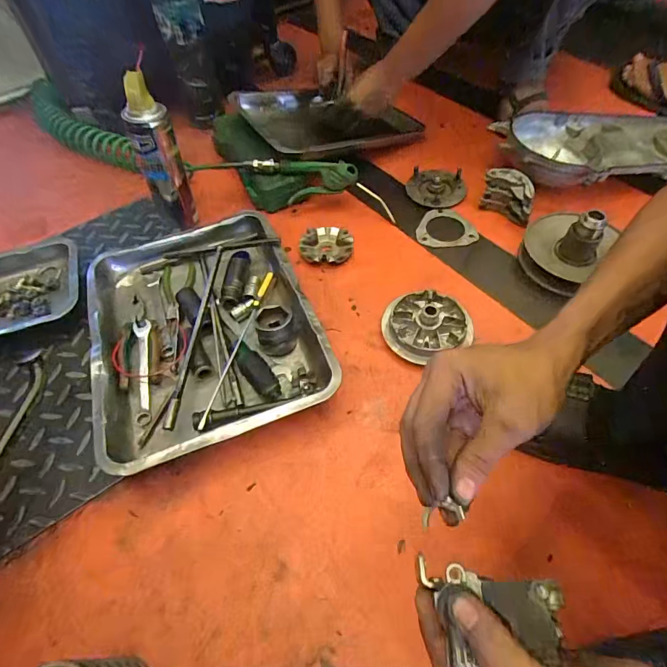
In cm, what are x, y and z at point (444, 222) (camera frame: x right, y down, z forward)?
(19.4, -19.4, 72.6)

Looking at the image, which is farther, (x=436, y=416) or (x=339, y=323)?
(x=339, y=323)

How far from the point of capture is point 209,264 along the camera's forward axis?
69.5cm

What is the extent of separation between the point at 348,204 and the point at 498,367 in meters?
0.558

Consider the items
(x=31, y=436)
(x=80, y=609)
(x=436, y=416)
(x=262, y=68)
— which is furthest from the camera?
(x=262, y=68)

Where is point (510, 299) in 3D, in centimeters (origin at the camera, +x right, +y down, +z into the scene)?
(27.2, -5.2, 63.5)

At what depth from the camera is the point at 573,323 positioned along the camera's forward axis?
0.277m

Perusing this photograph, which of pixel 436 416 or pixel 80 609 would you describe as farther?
pixel 80 609

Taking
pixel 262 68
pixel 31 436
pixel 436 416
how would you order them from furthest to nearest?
pixel 262 68 > pixel 31 436 > pixel 436 416

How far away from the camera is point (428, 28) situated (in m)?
0.648

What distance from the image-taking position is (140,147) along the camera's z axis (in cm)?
62.9

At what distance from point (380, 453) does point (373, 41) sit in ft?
3.511

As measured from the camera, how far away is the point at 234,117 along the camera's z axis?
88.5 cm

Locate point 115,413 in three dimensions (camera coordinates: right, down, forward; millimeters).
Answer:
(-264, 97, 500)

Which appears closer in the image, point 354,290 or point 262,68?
point 354,290

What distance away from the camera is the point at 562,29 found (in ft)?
2.720

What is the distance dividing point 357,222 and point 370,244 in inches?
1.92

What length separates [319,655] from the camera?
38.4 cm

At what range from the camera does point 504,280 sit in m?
0.653

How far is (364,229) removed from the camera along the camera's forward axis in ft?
2.341

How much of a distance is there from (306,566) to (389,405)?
0.676ft

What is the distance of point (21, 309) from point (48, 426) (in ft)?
0.743

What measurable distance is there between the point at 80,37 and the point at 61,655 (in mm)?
1051
